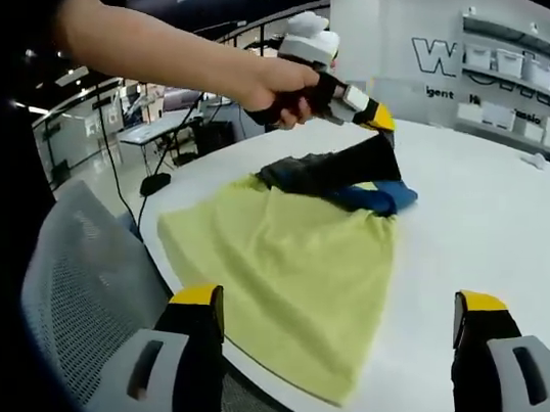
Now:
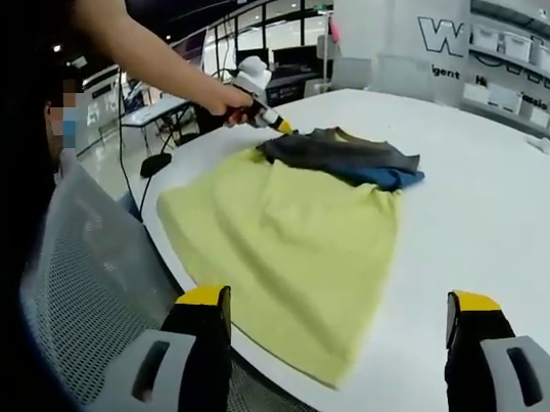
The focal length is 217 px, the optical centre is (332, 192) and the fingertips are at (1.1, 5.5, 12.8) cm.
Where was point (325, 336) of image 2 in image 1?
[328, 357]
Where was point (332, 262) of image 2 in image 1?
[331, 286]
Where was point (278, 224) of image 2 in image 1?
[277, 249]
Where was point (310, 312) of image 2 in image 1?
[311, 334]
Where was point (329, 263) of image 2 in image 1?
[328, 287]
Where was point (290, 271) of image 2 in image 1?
[290, 295]
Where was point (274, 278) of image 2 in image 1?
[275, 301]
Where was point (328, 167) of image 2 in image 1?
[323, 193]
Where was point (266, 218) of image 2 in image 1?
[265, 243]
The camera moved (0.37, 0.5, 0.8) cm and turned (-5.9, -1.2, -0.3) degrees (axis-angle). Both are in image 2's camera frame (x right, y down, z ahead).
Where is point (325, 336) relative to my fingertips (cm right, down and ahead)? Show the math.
Same point in image 1: (328, 357)
Lens distortion: too large to triangulate
Depth by eye ≈ 14.9 cm
Right of the camera ≈ -0.6 cm
Down from the camera ≈ 11.8 cm
Offset = (right, down, depth) - fingertips = (-0.6, 11.8, 14.9) - (1.1, 5.5, 12.8) = (-1.7, 6.3, 2.1) cm
Would closing now pinch that exact spot? no
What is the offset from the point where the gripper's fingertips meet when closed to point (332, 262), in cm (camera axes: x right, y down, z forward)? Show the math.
Same point in image 1: (331, 286)
Lens distortion: small
Without the rotation = (331, 286) rotated by (5.9, 1.2, 0.3) degrees = (335, 261)
Parallax in x = 335 - 332 = 3 px, too small to triangulate
Depth by eye ≈ 21.7 cm
Right of the camera ≈ 0.0 cm
Down from the camera ≈ 7.3 cm
Offset = (right, down, depth) - fingertips = (0.0, 7.3, 21.7) - (1.1, 5.5, 12.8) = (-1.1, 1.8, 8.9) cm
Would closing now pinch that exact spot? no
